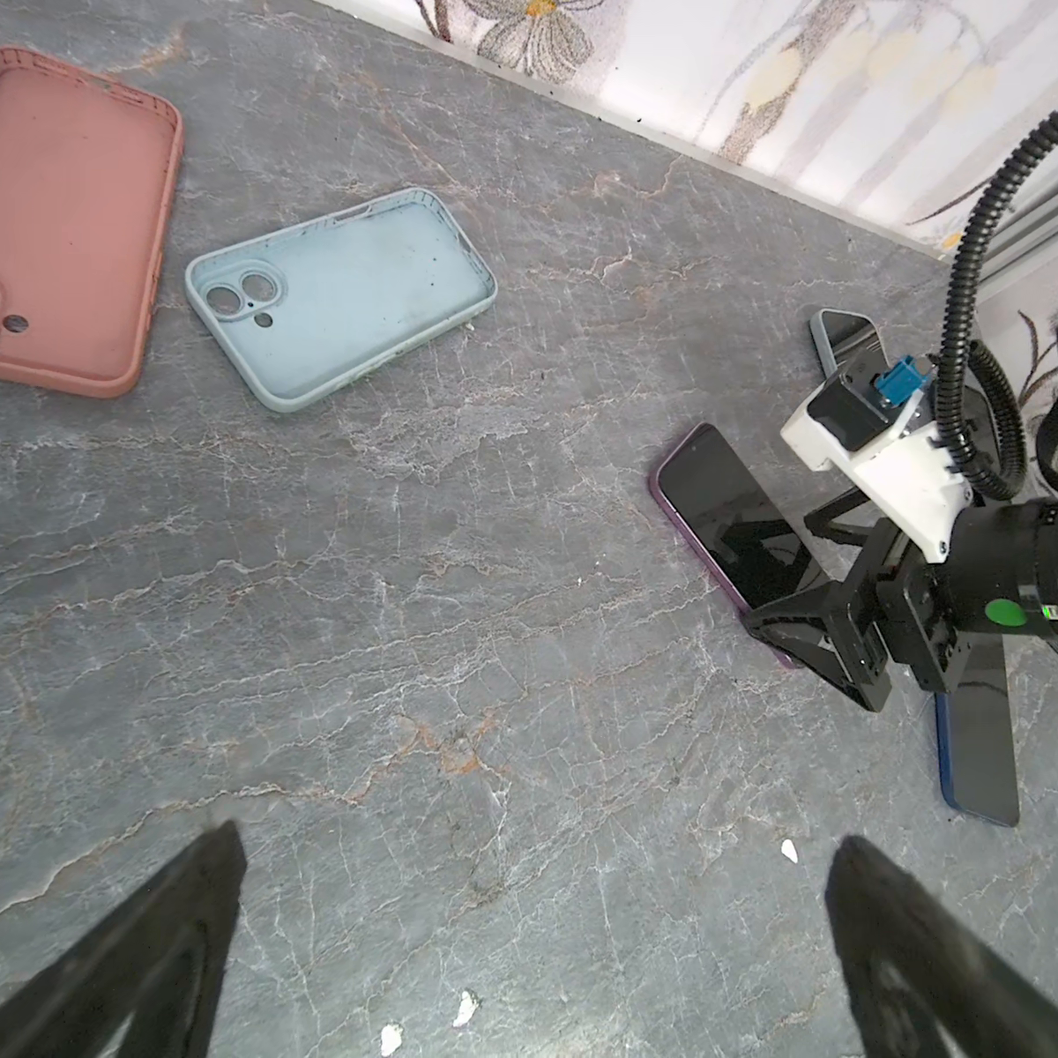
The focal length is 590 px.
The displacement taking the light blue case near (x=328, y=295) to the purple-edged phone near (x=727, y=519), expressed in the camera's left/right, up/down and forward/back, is 22.4 cm to the right, 10.5 cm down and 7.0 cm forward.
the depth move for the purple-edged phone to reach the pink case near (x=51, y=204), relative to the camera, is closer
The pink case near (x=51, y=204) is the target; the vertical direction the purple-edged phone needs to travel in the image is up.
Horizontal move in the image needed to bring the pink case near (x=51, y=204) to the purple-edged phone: right.
